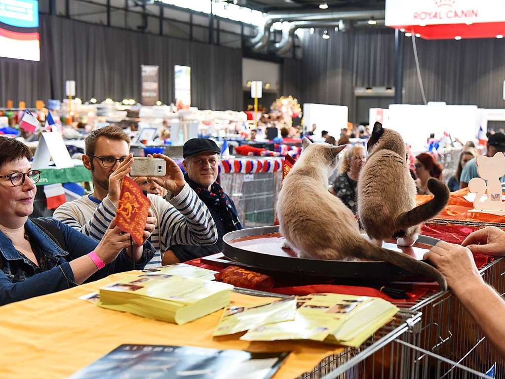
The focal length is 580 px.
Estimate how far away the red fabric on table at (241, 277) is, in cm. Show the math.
Endpoints: (220, 271), (273, 287)
Real size ≈ 13.2 cm
Apparent size = √((273 - 220)² + (287 - 271)²) = 55 px
Distance = focal length × real size / apparent size = 580 × 13.2 / 55 = 139.2 cm
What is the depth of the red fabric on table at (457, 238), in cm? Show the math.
Endpoints: (427, 224), (490, 263)
Real size ≈ 29.2 cm
Apparent size = √((490 - 427)² + (263 - 224)²) = 74 px
Distance = focal length × real size / apparent size = 580 × 29.2 / 74 = 228.9 cm
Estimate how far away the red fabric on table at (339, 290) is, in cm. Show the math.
Endpoints: (270, 289), (422, 294)
Real size ≈ 33.6 cm
Apparent size = √((422 - 270)² + (294 - 289)²) = 152 px
Distance = focal length × real size / apparent size = 580 × 33.6 / 152 = 128.2 cm
